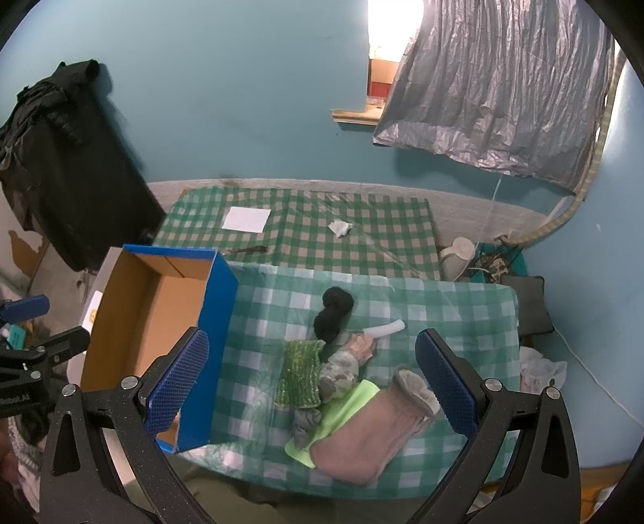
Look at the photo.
### how about the crumpled tissue @ 340,228, is it farther than 18 inches from the camera
Answer yes or no.
Yes

### Tell me how far into the scene the lime cloth @ 342,412 sits, measured from the camera. Answer in a sentence.
The image puts the lime cloth @ 342,412 at a depth of 12.2 inches.

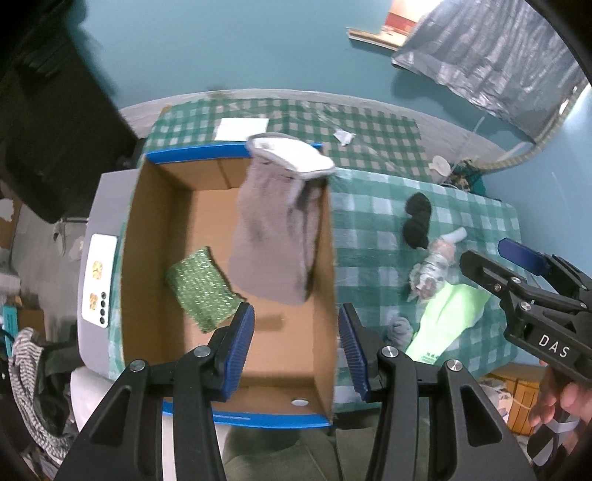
### how about the flat green knitted cloth @ 202,292, is it farther than 20 inches from the camera
Answer yes or no.
No

### Tell me how far into the scene the tall grey sock @ 277,229 sits, measured from the camera. Answer in a sentence.
The image puts the tall grey sock @ 277,229 at a depth of 9.5 inches.

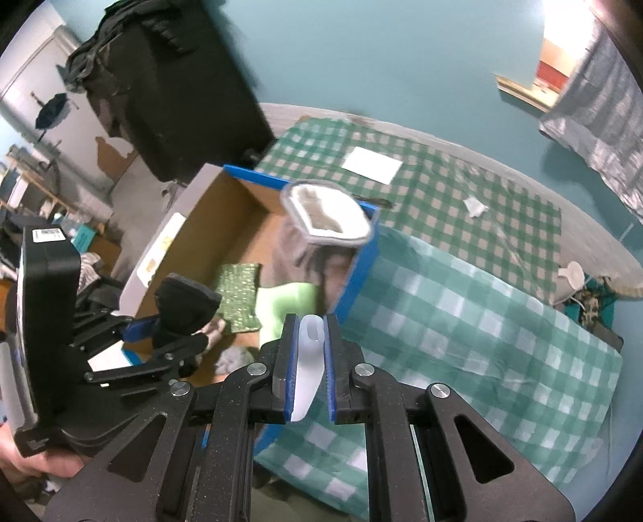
### how about the white paper @ 371,165, is it farther than 75 inches from the camera
Answer yes or no.
No

### Tell me how far into the scene the green checked cloth @ 461,321 sits, measured from the camera. Answer in a sentence.
The image puts the green checked cloth @ 461,321 at a depth of 10.7 inches.

